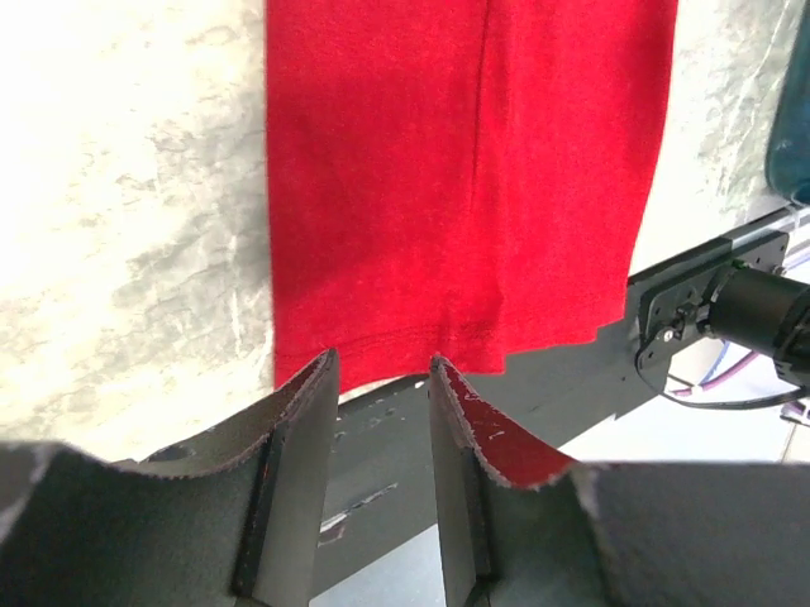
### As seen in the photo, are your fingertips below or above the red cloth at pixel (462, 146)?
below

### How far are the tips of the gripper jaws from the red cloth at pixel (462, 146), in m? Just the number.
0.134

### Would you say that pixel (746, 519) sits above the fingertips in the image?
no

